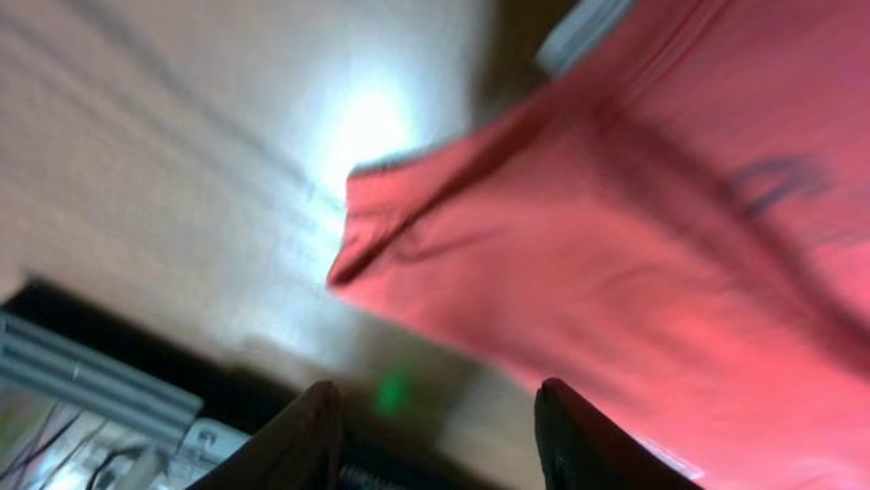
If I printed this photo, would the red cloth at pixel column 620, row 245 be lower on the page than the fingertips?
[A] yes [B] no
B
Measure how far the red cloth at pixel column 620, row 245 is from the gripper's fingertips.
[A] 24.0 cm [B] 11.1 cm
B
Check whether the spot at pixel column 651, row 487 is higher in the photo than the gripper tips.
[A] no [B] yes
A
